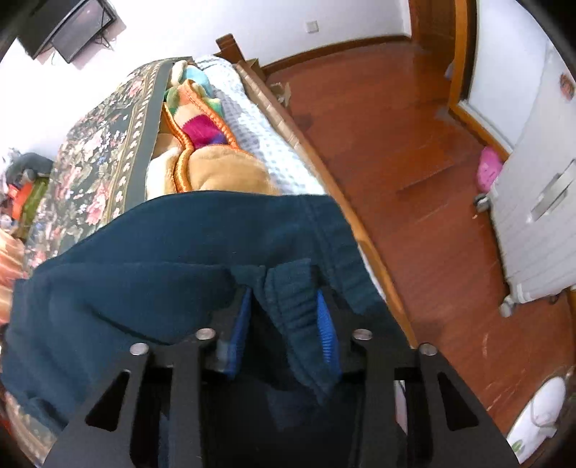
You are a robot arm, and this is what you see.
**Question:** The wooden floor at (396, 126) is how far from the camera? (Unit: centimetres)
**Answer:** It's roughly 71.3 centimeters from the lens.

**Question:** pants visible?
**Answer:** yep

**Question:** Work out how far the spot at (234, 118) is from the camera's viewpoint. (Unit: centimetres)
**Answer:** About 28.8 centimeters from the camera.

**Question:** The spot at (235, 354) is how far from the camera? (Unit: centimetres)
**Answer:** Maybe 7.1 centimeters.

